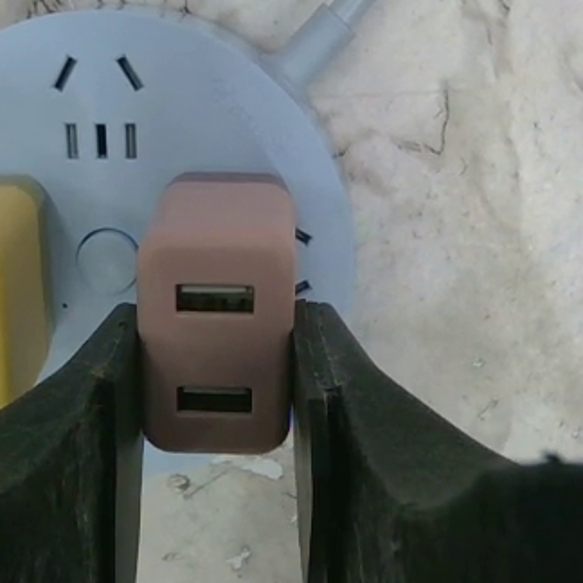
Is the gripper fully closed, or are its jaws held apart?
The jaws are held apart, with an object between them.
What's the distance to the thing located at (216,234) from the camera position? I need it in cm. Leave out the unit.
13
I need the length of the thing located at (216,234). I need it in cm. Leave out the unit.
5
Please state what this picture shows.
The picture shows a pinkish USB charger between two dark gripper jaws, above a round, pale power strip with socket openings.
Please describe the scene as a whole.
A pale, round power strip with socket slots and a cable rests on a mottled, off-white surface. Two dark gripper jaws are positioned on either side of a pinkish block with two USB ports. Part of a yellow object is visible at the left edge.
